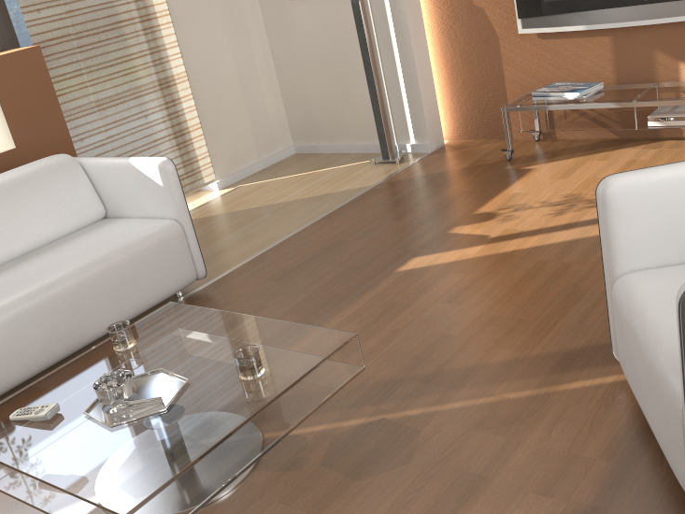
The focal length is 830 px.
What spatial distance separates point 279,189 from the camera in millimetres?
5369

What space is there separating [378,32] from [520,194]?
1.66 m

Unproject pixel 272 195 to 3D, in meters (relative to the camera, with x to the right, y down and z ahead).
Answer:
(-0.44, -0.39, 5.26)

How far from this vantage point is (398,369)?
2887 mm

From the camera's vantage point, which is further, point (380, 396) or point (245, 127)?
point (245, 127)

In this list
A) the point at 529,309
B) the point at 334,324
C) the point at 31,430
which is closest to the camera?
the point at 31,430

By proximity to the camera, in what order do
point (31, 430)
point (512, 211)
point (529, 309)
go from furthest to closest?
point (512, 211) > point (529, 309) > point (31, 430)

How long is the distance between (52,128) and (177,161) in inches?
36.7

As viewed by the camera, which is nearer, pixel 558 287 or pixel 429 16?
pixel 558 287

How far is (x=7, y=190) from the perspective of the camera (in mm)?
3858

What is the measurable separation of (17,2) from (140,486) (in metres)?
3.65

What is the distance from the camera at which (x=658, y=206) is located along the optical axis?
2.28m

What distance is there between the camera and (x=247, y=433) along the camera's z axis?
2.21m

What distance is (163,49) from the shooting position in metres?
5.23

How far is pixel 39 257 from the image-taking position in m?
3.75

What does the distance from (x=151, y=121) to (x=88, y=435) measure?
3218 mm

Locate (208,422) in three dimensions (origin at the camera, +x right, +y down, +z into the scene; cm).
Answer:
(-36, 44, 224)

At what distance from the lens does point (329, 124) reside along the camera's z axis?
5.90 metres

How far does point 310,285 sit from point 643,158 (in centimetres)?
200

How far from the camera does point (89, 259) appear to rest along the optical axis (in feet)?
11.6

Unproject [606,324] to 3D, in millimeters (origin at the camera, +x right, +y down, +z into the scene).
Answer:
(922, 236, 2860)

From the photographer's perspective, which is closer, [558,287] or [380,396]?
[380,396]

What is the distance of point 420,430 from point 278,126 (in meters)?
3.92
